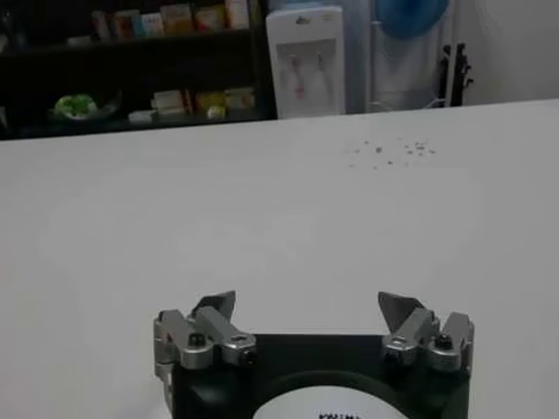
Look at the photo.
- Can you tell me whether pixel (483, 50) or pixel (216, 246) is closer to the camera? Tell me briefly.
- Pixel (216, 246) is nearer the lens.
- which of pixel (111, 188) and pixel (517, 64) does the camera see from farther away
Tell me briefly.
- It would be pixel (517, 64).
- I wonder if pixel (362, 35) is further away from the camera than pixel (392, 165).
- Yes.
- Looking at this photo, what's the depth of pixel (3, 323)? Round it. Tell me briefly.
- Approximately 32 cm.
- How far off is pixel (3, 323) from pixel (362, 35)? Round it. Tell me briefly.
- The distance is about 177 cm.
